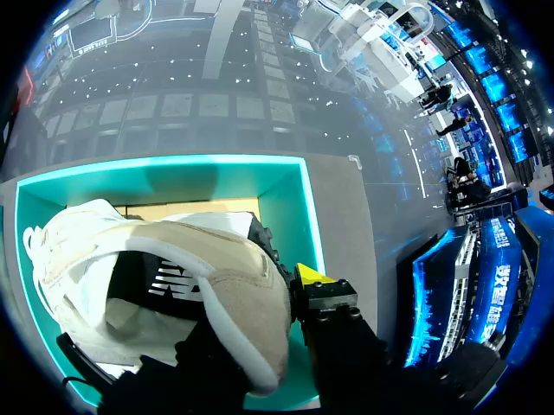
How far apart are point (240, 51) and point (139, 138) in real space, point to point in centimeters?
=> 34.7
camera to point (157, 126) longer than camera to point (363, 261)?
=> nope
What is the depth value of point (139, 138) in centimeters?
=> 23.1
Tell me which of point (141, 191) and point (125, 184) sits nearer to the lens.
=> point (125, 184)
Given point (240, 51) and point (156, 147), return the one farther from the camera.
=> point (240, 51)
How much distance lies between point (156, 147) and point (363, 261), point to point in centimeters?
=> 47.5
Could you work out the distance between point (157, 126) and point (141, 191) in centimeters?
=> 15.4
